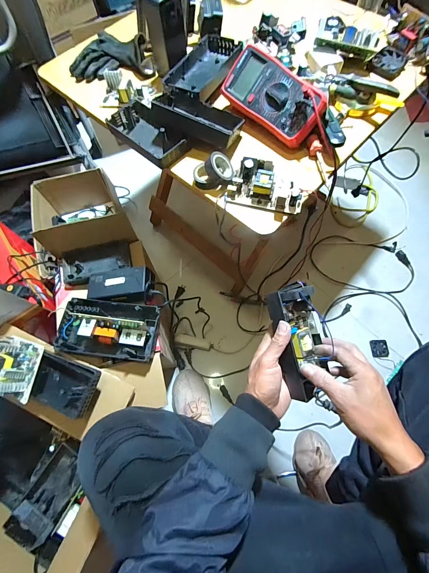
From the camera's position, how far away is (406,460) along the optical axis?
0.311 m

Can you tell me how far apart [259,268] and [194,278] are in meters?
0.247

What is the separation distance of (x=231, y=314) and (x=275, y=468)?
47.1cm

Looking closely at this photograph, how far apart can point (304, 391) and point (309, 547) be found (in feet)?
0.601

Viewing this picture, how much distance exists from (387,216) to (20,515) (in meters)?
1.405

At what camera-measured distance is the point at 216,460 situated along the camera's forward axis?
0.331 m

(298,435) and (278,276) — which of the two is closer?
(298,435)

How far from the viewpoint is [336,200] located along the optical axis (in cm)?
110.3

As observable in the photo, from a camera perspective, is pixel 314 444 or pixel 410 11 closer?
pixel 410 11

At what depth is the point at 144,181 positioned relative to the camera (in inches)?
44.45

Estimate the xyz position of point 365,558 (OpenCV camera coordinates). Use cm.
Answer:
(18.5, 33.1, 32.9)

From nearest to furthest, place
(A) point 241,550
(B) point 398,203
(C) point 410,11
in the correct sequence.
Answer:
(A) point 241,550 → (C) point 410,11 → (B) point 398,203

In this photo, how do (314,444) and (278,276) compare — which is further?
(278,276)

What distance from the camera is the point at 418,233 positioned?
39.66 inches

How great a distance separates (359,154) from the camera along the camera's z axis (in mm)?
1096

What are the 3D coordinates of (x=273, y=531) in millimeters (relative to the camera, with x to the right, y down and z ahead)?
(75, 315, 347)

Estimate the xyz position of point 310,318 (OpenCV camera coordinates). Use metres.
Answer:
(0.154, 0.050, 0.431)

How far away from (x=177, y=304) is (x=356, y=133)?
70.1 centimetres

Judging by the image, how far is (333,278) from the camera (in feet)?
3.174

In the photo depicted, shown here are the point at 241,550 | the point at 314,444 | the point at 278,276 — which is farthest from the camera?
the point at 278,276

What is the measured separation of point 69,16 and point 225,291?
3.941 feet

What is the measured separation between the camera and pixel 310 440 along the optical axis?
29.95 inches

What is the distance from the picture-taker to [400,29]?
1.838 feet
